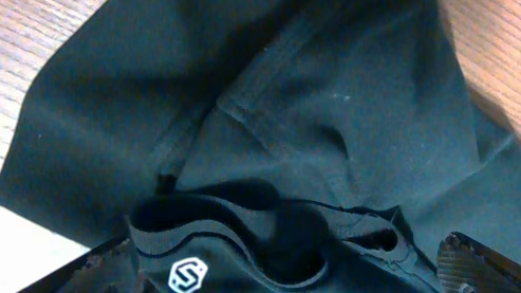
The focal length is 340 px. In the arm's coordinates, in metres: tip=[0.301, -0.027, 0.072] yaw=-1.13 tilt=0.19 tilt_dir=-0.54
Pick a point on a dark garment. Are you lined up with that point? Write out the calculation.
Dark garment: pixel (249, 113)
Spot straight below the gripper: (264, 154)
Error right in the image ≈ -0.006 m
Error up in the image ≈ 0.018 m
Image right, in the arm's axes = (cos(yaw), sin(yaw)) = (cos(-1.13), sin(-1.13)) = (0.427, -0.904)
Image up, in the arm's axes = (-sin(yaw), cos(yaw)) = (0.904, 0.427)
Move = error right · image right + error up · image up = -0.006 · (0.427, -0.904) + 0.018 · (0.904, 0.427) = (0.014, 0.013) m
New position = tip + move = (0.301, -0.027) + (0.014, 0.013) = (0.315, -0.014) m
Distance to move = √(0.014² + 0.013²) = 0.019 m
Lined up (within 0.02 m)? 0.019 < 0.02, so yes
